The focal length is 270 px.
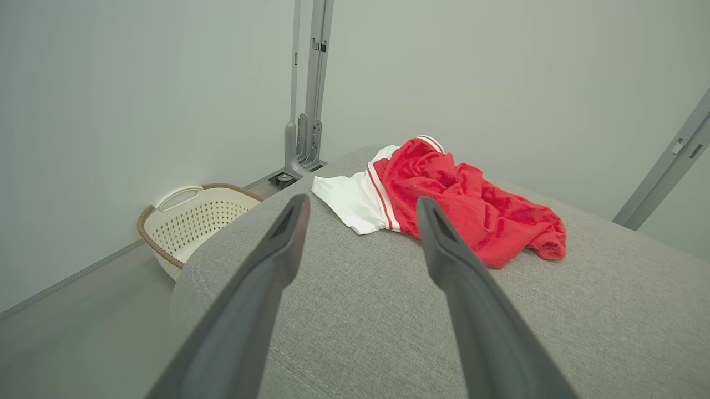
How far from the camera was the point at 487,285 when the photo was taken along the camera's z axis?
0.071 m

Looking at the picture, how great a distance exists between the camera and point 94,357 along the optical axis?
0.398 m

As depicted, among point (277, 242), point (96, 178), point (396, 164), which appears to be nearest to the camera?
point (277, 242)

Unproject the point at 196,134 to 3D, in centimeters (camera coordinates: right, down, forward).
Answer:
(-35.0, -12.8, 59.4)

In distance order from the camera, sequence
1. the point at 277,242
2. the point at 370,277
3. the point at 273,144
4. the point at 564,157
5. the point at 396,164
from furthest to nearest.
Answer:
the point at 273,144, the point at 564,157, the point at 396,164, the point at 370,277, the point at 277,242

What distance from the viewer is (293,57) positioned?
28.84 inches

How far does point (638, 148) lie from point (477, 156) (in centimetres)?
33.1

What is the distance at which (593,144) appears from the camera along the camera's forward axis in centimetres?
58.2

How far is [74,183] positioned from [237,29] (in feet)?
1.390

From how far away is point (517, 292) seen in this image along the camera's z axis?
0.261 m

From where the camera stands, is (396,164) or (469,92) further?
(469,92)

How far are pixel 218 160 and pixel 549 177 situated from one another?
815 millimetres

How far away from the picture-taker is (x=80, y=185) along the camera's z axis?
1.440 feet

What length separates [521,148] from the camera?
0.636 metres

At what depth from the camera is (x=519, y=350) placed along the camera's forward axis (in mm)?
57

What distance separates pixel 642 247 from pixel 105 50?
0.854m

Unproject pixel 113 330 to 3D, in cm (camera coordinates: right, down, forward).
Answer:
(-41.1, 23.7, 43.8)

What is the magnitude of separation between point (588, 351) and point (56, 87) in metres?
0.710

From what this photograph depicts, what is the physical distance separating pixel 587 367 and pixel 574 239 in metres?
0.193

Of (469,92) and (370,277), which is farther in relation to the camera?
(469,92)

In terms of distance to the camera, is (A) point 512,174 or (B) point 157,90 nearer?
(B) point 157,90

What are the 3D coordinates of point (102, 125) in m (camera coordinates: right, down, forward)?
(-0.424, -0.112, 0.437)

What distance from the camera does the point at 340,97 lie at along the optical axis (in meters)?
0.729
